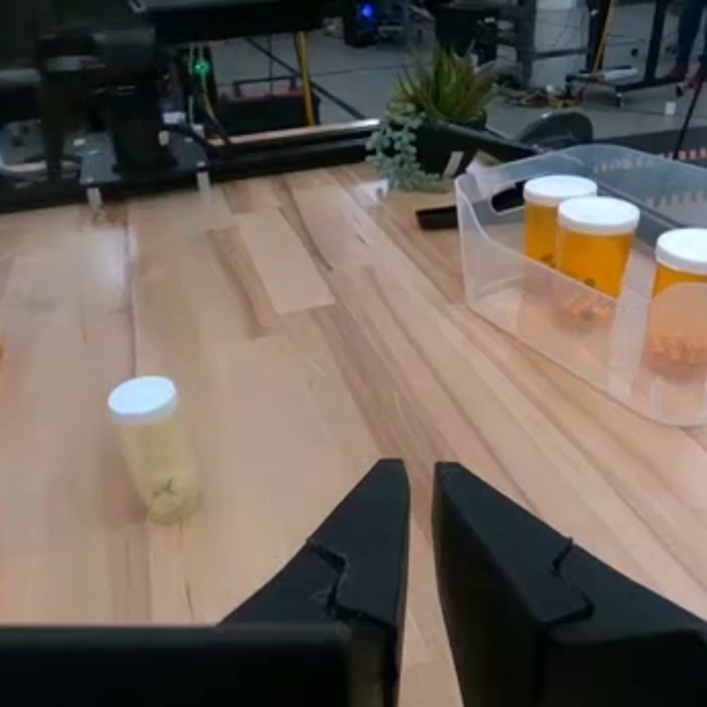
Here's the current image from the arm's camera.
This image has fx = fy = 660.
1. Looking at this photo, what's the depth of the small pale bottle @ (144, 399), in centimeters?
approximately 27 cm
